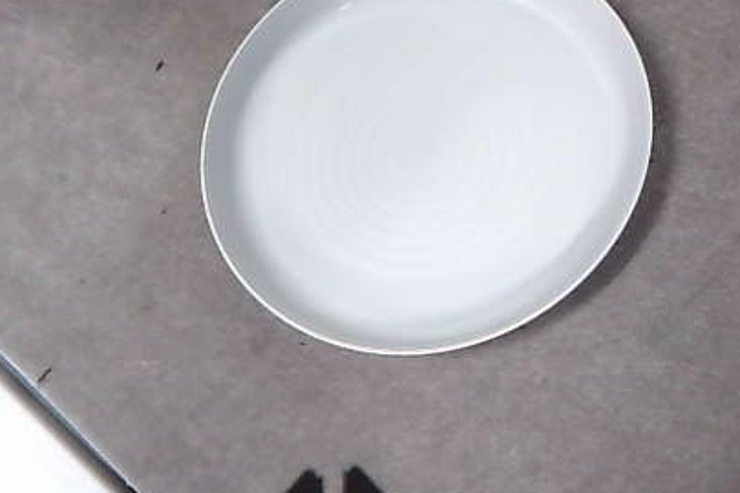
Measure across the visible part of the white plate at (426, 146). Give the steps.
Physical size ~ 18.6 cm
Edge pixels: (220, 248), (632, 42)
Size in pixels = sqrt((632 - 220)**2 + (248 - 42)**2) = 461 px
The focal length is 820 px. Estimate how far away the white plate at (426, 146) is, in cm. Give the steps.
Depth = focal length * physical size / size in pixels = 820 * 18.6 / 461 = 33.1 cm
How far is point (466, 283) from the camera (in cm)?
33.1
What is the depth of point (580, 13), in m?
0.34
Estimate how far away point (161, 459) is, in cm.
35.1
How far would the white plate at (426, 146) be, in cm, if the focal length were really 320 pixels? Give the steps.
Depth = focal length * physical size / size in pixels = 320 * 18.6 / 461 = 12.9 cm
